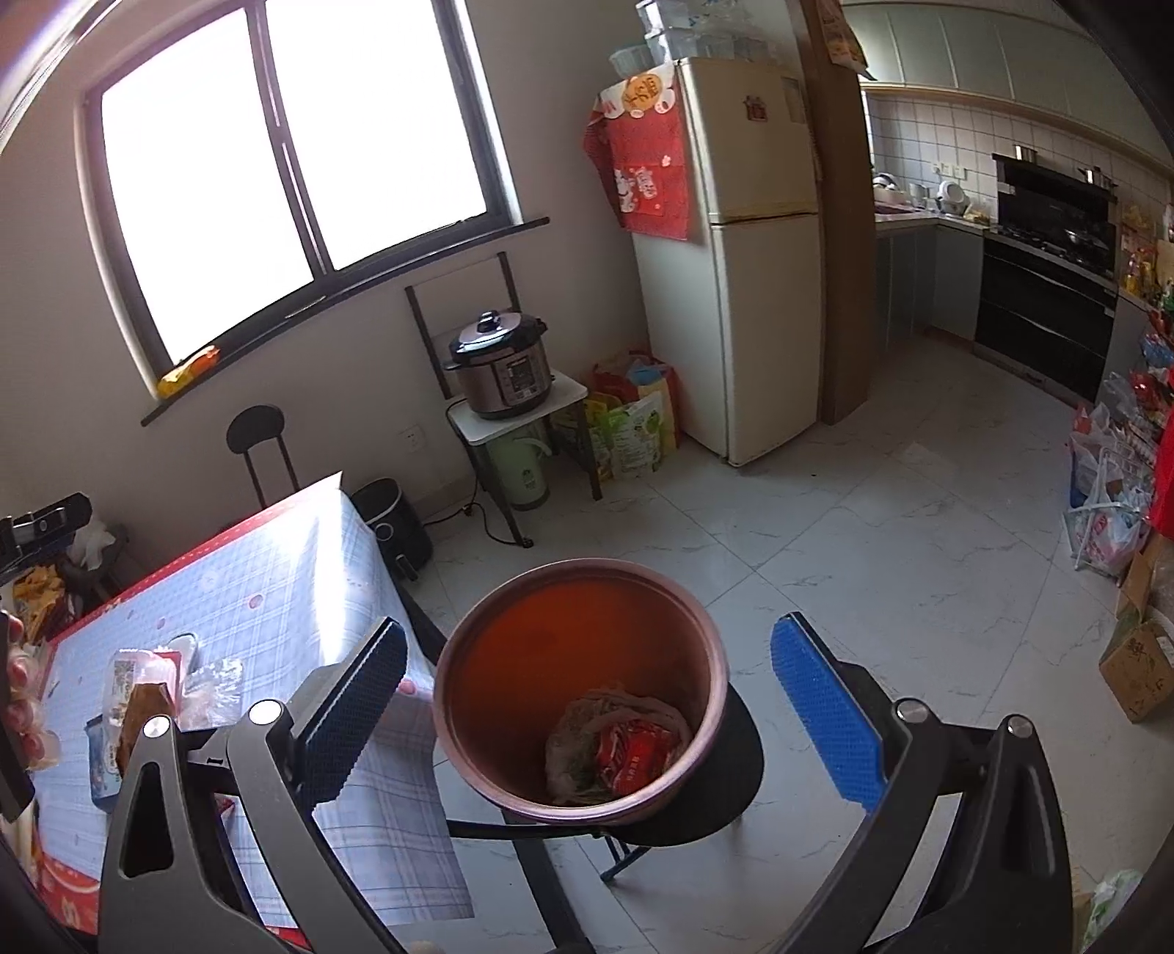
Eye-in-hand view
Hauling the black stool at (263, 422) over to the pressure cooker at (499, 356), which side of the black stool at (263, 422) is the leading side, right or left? right
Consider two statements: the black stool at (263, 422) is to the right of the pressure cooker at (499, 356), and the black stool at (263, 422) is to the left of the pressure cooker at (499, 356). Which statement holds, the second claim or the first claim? the second claim
